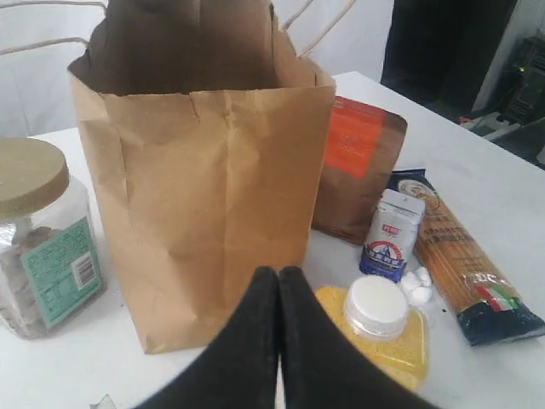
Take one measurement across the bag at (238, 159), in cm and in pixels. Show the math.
Physical size ≈ 16.2 cm
Endpoints: (94, 182), (324, 146)
Apparent size = √((324 − 94)² + (182 − 146)²) = 233 px
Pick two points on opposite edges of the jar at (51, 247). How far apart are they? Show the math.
Physical size ≈ 17.4 cm
Endpoints: (51, 145), (51, 331)
Apparent size = 331 − 145 = 186 px
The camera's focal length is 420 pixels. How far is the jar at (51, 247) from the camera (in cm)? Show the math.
Depth = focal length × physical size ÷ apparent size = 420 × 17.4 ÷ 186 = 39.3 cm
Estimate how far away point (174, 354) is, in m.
0.398
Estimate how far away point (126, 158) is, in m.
0.272
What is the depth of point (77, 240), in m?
0.380
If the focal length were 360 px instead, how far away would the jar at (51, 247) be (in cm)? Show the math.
Depth = focal length × physical size ÷ apparent size = 360 × 17.4 ÷ 186 = 33.7 cm
